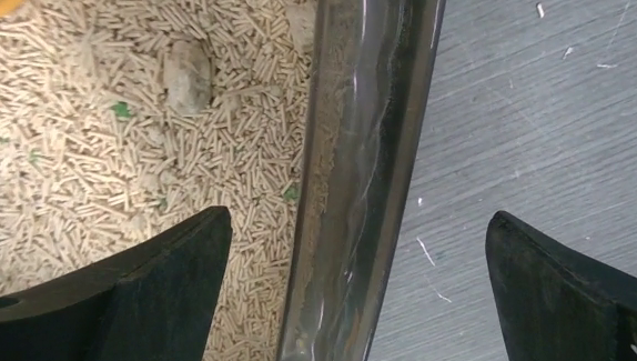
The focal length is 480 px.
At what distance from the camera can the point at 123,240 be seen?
0.197 metres

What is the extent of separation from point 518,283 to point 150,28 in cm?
14.3

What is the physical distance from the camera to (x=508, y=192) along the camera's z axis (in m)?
0.205

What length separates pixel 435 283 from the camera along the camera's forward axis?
22.1 centimetres

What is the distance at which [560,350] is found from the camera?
0.087m

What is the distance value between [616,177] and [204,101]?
17.6 cm

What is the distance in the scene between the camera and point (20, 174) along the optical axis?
0.191 m

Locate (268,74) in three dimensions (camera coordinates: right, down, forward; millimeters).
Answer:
(-17, -37, 170)

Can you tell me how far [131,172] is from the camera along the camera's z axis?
7.39 inches

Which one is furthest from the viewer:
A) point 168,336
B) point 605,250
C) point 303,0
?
point 605,250

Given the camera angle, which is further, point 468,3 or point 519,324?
point 468,3

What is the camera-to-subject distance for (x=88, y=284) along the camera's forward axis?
0.084 meters

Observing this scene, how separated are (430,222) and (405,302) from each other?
0.042m

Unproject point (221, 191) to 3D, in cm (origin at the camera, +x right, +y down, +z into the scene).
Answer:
(-3.6, 0.4, 18.7)

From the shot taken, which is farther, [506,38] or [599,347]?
[506,38]

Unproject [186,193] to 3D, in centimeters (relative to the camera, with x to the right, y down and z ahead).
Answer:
(-4.9, 0.5, 18.8)

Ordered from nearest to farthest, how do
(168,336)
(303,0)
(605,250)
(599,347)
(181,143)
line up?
(599,347) < (168,336) < (303,0) < (181,143) < (605,250)

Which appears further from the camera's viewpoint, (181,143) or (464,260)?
(464,260)

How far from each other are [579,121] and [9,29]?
220mm

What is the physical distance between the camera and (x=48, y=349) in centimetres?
6.8

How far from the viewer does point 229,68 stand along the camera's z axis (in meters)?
0.171

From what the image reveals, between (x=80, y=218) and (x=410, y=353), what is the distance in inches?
6.25

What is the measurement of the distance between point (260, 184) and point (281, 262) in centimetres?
3.4
